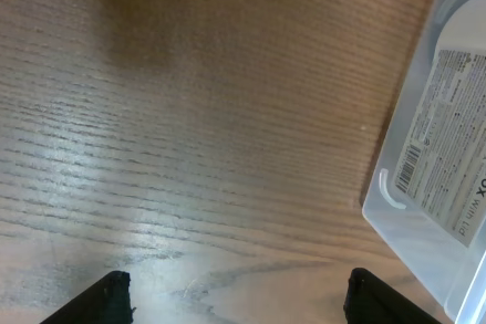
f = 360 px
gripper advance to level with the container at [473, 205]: 52 mm
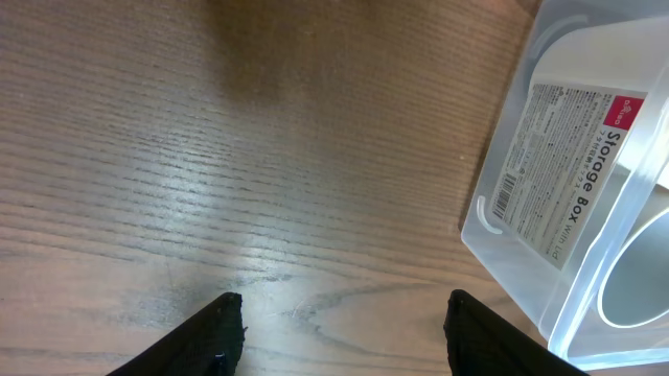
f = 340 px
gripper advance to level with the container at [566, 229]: 53 mm
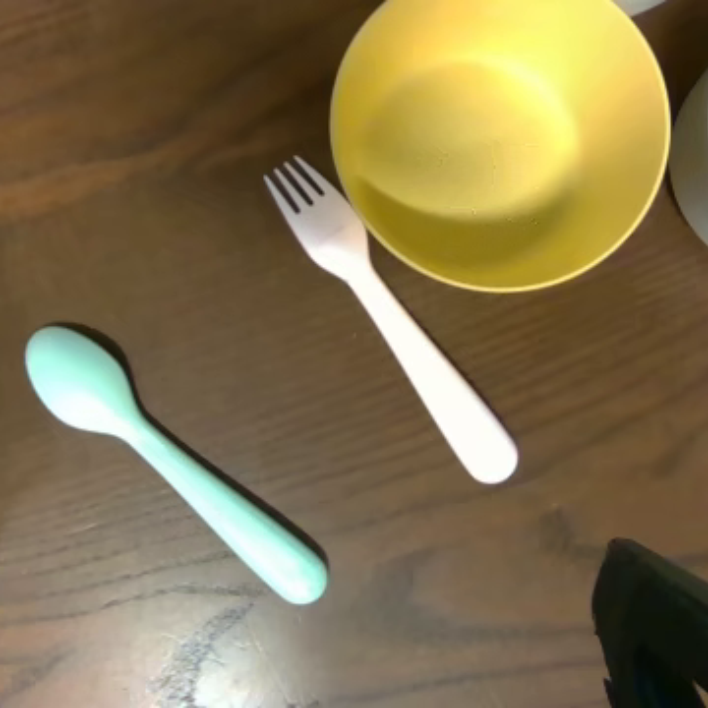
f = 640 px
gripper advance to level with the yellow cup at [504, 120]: 212 mm
